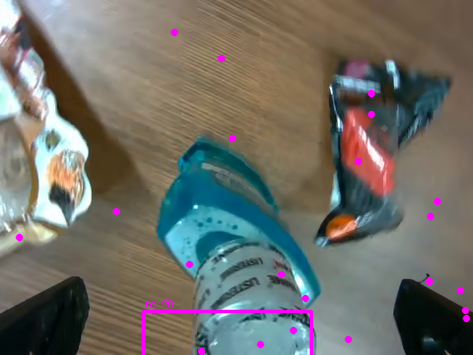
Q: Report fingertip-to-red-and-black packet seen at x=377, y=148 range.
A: 0.16 meters.
